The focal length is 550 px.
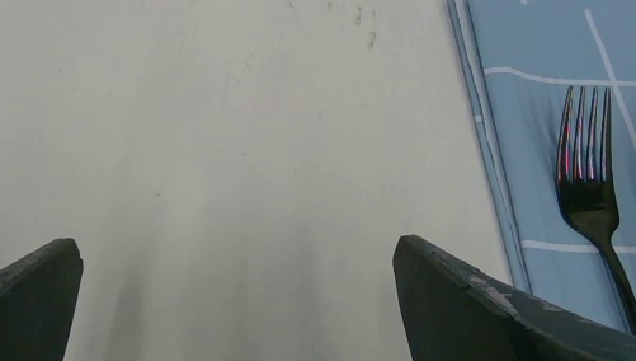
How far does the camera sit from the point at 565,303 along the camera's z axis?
8.43 inches

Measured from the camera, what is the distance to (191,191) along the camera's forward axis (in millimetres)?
213

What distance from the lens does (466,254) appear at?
219 millimetres

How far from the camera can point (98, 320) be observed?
0.184 m

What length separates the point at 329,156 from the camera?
23.1cm

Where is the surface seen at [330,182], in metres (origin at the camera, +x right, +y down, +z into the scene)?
(0.004, 0.001, 0.225)

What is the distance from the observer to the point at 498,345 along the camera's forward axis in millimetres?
94

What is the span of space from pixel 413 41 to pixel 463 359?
18.9 cm

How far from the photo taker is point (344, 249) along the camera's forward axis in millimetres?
212

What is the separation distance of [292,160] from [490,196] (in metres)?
0.082

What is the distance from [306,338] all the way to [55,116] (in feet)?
0.451

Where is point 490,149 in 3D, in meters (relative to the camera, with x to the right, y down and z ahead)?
(0.072, -0.013, 0.243)

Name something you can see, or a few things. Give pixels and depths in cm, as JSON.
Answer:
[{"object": "fork", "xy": [587, 179], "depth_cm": 23.9}]

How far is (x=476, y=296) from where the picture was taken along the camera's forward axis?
0.103 m

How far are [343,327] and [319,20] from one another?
0.479 feet

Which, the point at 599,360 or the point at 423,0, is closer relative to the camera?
the point at 599,360

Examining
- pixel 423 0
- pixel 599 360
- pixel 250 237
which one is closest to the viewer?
pixel 599 360

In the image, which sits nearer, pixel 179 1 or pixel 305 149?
pixel 305 149
